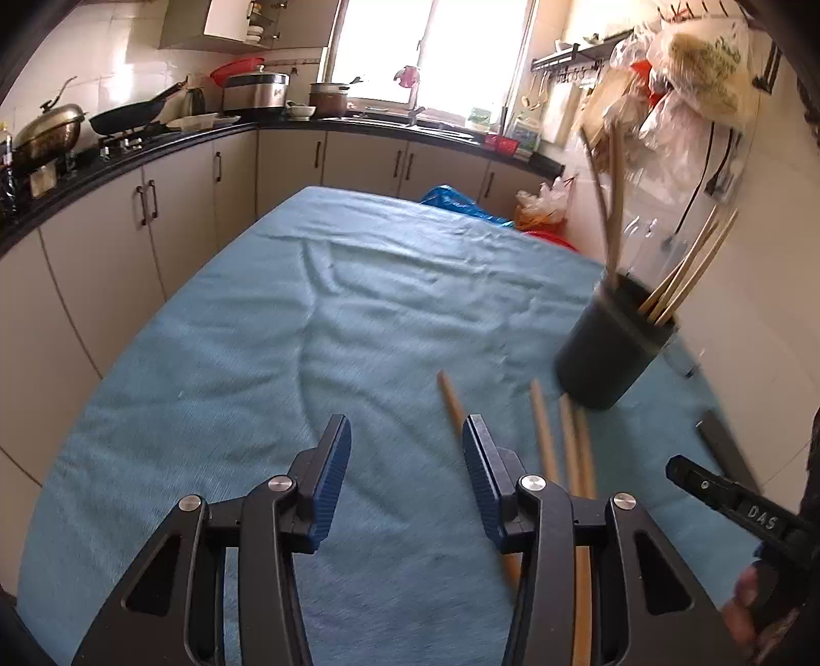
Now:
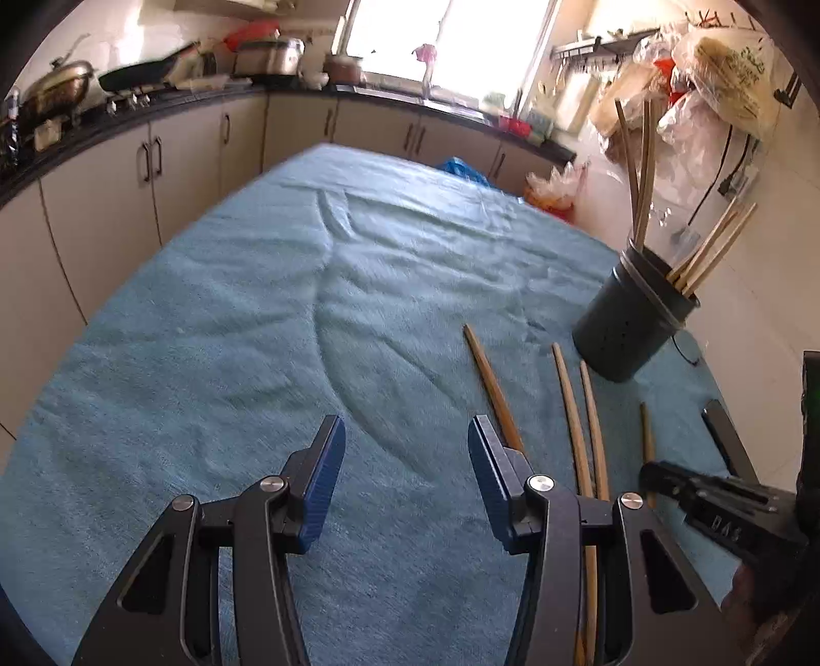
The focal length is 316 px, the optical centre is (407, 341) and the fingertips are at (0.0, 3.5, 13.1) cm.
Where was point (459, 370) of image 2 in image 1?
[432, 418]
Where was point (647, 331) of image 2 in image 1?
[628, 358]
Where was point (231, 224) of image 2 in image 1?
[221, 284]
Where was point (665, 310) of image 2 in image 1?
[642, 339]
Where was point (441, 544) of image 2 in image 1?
[411, 578]
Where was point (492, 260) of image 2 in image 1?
[472, 299]
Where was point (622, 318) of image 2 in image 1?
[600, 349]
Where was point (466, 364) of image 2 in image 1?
[439, 411]
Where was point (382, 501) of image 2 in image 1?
[358, 541]
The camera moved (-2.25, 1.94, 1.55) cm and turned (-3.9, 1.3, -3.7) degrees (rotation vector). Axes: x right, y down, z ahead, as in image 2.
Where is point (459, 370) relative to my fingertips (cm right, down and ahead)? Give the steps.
Same point in image 1: (432, 418)
Lens distortion: small
Corrected for the turn = (432, 418) rotated by (3.9, -1.3, 3.7) degrees = (420, 397)
Disparity in x = 420 - 459 = -39 px
Pixels from centre = 420 - 407 = 13 px
Depth = (focal length * move right - pixels from centre * move ahead) / disparity = (316 * (-2.25) - 13 * 1.55) / (-39) = (-711 - 20.15) / (-39) = -731.15 / (-39) = 18.7 cm
Right of the camera = (x - centre x) * depth / focal length = (459 - 407) * 18.7 / 316 = 3.1 cm
Down from the camera = (y - centre y) * depth / focal length = (370 - 341) * 18.7 / 316 = 1.7 cm
Offset = (right, down, depth) - fingertips = (3.1, 1.7, 18.7) - (0.0, 3.5, 13.1) = (3.1, -1.8, 5.6) cm
Between the fingers? no
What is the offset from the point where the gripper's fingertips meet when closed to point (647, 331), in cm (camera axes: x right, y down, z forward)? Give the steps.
Same point in image 1: (628, 358)
Lens distortion: too large to triangulate
Depth by eye ~ 18.8 cm
Right of the camera ~ 18.1 cm
Down from the camera ~ -0.8 cm
Offset = (right, down, depth) - fingertips = (18.1, -0.8, 18.8) - (0.0, 3.5, 13.1) = (18.1, -4.3, 5.7) cm
Between the fingers? no
